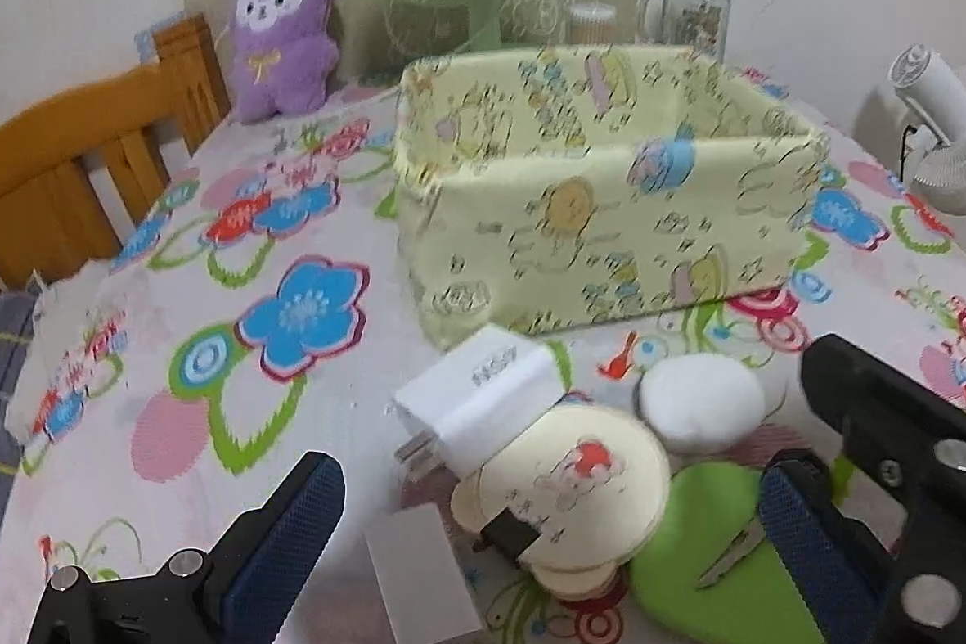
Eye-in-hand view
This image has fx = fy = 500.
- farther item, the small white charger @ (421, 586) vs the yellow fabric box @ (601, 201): yellow fabric box
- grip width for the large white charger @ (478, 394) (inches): 1.8
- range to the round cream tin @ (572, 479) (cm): 18.1
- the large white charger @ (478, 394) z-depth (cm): 19.1
